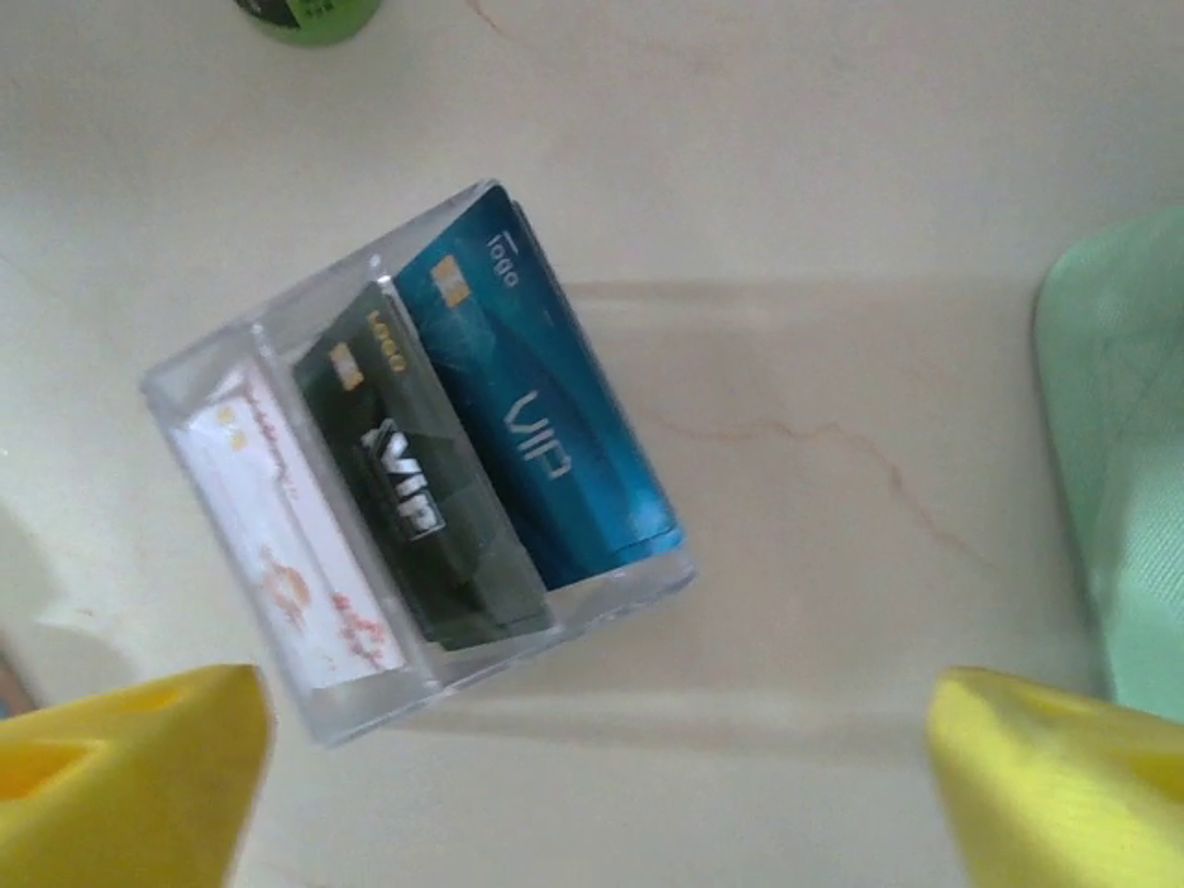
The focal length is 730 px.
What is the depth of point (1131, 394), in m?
0.196
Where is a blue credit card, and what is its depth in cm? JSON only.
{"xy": [511, 356], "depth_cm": 16.4}
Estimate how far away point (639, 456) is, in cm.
15.8
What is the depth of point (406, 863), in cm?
21.8
